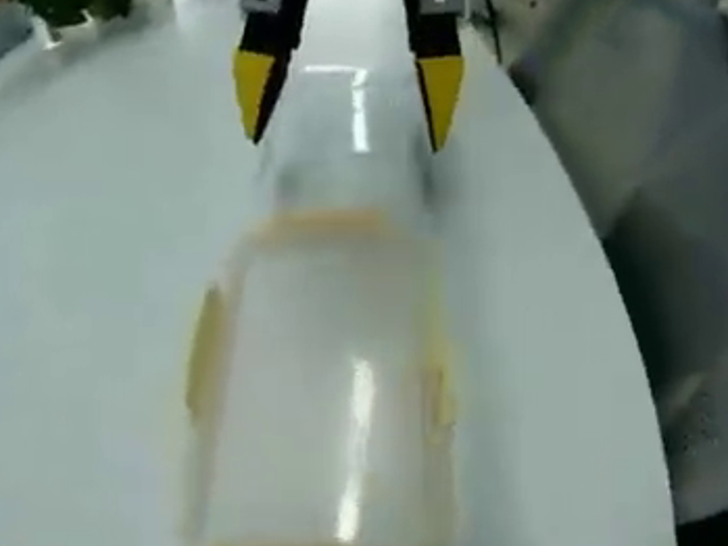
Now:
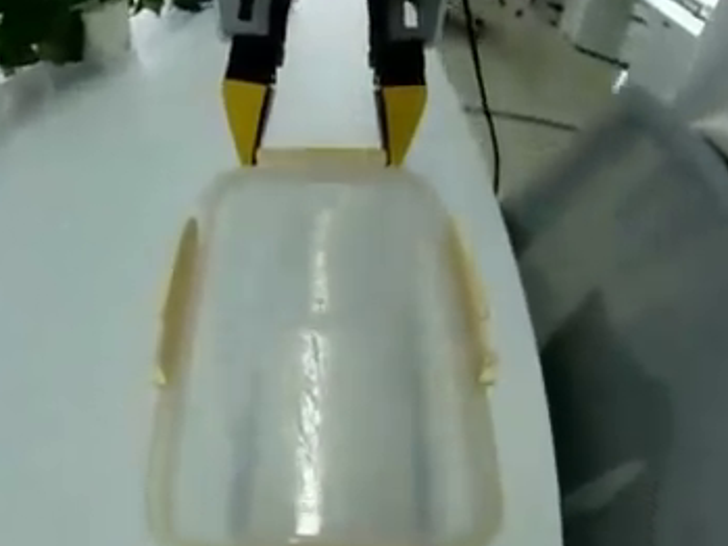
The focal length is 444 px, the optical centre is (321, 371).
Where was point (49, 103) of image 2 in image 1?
[95, 57]
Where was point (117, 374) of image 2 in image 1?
[167, 169]
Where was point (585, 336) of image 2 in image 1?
[592, 133]
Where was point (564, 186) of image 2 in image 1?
[552, 39]
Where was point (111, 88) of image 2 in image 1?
[155, 40]
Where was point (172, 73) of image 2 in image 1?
[211, 18]
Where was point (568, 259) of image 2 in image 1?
[566, 88]
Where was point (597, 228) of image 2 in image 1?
[583, 56]
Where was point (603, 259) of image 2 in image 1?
[593, 75]
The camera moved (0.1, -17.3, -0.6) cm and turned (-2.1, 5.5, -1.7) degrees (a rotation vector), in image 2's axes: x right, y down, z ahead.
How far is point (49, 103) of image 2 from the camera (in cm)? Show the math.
Same point in image 1: (95, 57)
Lens distortion: too large to triangulate
Depth by eye ≈ 48.8 cm
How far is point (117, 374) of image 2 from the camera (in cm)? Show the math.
Same point in image 1: (167, 169)
Lens distortion: too large to triangulate
Depth by eye ≈ 29.1 cm
